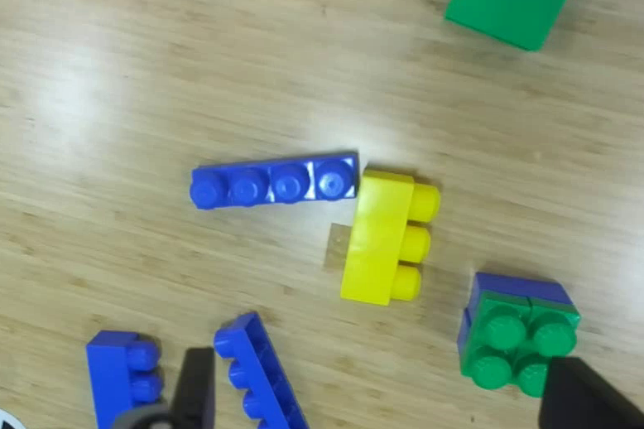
Which way the blue block at (242, 341) moves to reach the yellow brick at (396, 200), left or right in the image: right.
Toward the yellow brick at (396, 200), the blue block at (242, 341) must move in the image in this vertical direction: up.
